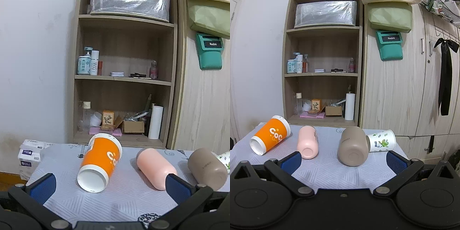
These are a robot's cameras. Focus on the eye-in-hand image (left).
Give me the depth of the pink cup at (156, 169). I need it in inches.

13.4 inches.

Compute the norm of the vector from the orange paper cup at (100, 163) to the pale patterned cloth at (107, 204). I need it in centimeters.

8.0 centimeters.

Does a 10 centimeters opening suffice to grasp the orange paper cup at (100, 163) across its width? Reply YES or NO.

YES.

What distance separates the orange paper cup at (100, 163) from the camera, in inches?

12.7 inches.

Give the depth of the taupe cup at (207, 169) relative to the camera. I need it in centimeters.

32.0 centimeters.

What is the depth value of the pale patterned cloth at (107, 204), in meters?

0.294 meters.

